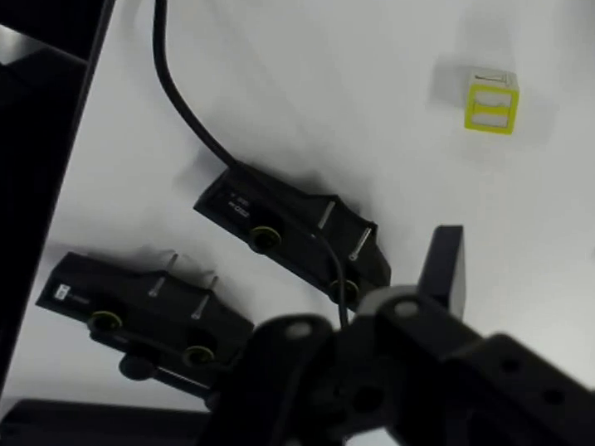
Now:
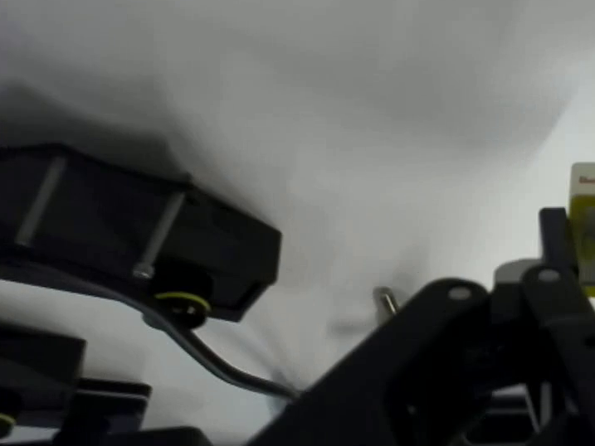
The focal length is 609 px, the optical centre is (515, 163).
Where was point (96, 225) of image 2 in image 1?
[337, 233]
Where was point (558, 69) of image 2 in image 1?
[543, 202]
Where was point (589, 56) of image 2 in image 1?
[558, 198]
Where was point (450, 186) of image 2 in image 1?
[481, 257]
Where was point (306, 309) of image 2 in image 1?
hidden
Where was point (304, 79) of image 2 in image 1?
[432, 189]
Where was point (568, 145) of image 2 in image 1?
[543, 243]
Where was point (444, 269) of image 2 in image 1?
[465, 312]
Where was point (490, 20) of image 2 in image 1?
[518, 175]
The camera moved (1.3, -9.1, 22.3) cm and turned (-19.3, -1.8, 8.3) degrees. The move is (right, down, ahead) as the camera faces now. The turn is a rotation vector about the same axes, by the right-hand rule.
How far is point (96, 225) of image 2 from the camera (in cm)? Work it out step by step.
In image 1: (337, 233)
Lens distortion: small
With the camera's turn undone = (337, 233) rotated by (19.3, 1.8, -8.3) degrees = (353, 50)
Parallax in x = 353 − 96 = 257 px
Pixels from centre = 353 − 515 = -162 px
Depth = (focal length × move right − pixels from centre × move ahead) ÷ parallax = (609 × 1.3 − (-162) × 22.3) ÷ 257 = (791.7 − (-3612.6)) ÷ 257 = 4404.3 ÷ 257 = 17.1 cm
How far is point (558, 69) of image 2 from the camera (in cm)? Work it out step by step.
In image 1: (543, 202)
Lens distortion: small
With the camera's turn undone = (543, 202) rotated by (19.3, 1.8, -8.3) degrees = (554, -13)
Parallax in y = -13 − 69 = -82 px
Pixels from centre = -13 − 163 = -176 px
Depth = (focal length × move down − pixels from centre × move ahead) ÷ parallax = (609 × (-9.1) − (-176) × 22.3) ÷ (-82) = (-5541.9 − (-3924.8)) ÷ (-82) = -1617.1 ÷ (-82) = 19.7 cm
